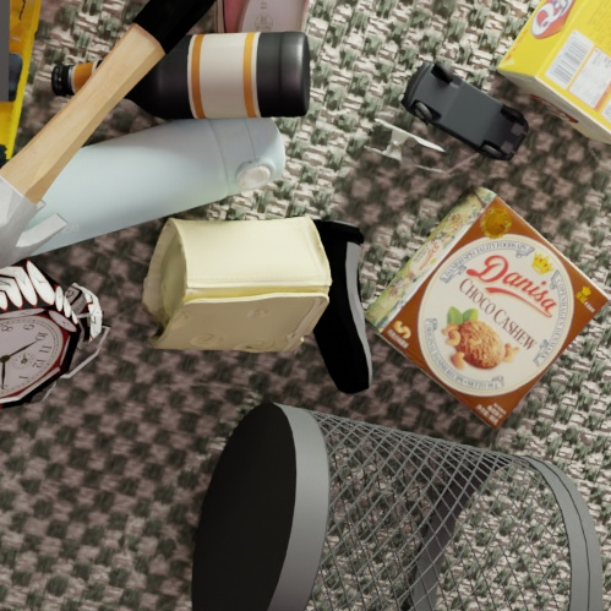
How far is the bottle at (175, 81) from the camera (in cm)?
79.1
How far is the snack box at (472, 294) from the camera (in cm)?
91.3
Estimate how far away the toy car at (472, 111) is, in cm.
87.8
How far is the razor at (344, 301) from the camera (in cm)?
88.2
